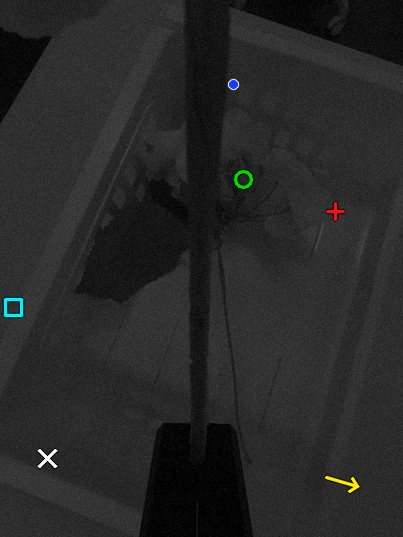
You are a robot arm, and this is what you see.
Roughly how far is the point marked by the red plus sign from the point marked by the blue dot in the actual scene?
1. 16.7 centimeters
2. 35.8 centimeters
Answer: 1
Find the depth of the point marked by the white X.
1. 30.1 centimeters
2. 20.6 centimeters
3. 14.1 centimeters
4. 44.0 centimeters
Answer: 2
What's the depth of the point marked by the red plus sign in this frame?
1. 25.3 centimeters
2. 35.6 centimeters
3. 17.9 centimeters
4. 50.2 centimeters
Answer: 2
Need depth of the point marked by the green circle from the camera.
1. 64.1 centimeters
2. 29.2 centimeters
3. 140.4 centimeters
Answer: 2
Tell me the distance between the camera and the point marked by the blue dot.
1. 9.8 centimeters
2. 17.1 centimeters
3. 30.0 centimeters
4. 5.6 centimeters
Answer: 3
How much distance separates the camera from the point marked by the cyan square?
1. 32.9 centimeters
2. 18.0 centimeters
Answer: 1
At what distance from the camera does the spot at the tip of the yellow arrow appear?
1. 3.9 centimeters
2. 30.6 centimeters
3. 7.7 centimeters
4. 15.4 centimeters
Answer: 2
